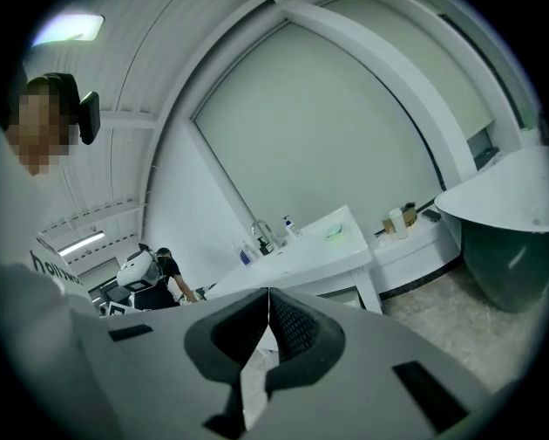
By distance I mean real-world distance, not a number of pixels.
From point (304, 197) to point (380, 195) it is 546 millimeters.
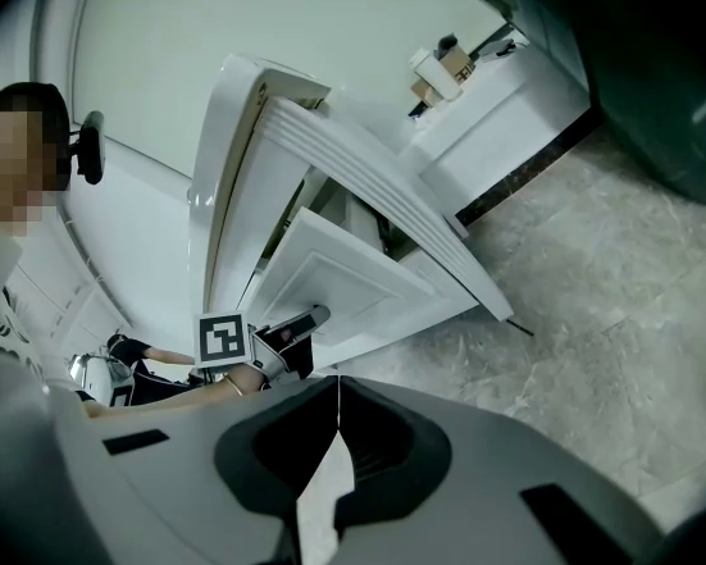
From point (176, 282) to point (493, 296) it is 1998 millimeters.
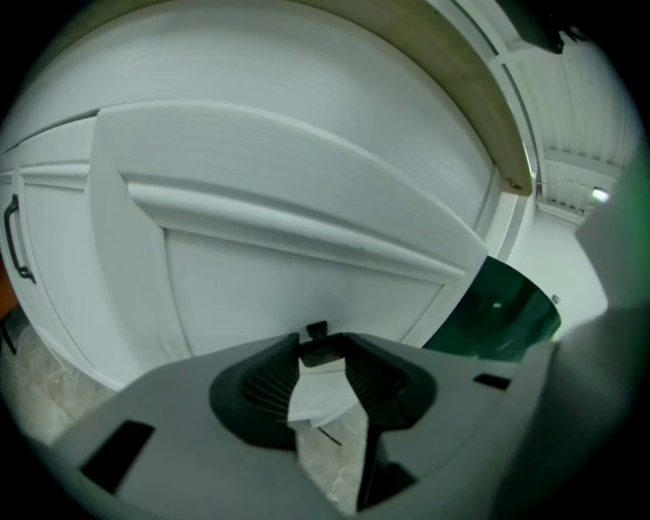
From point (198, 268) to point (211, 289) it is 14 millimeters.
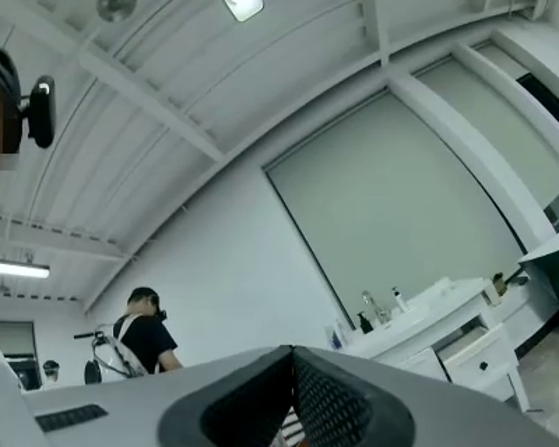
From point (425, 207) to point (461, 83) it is 1447 millimeters.
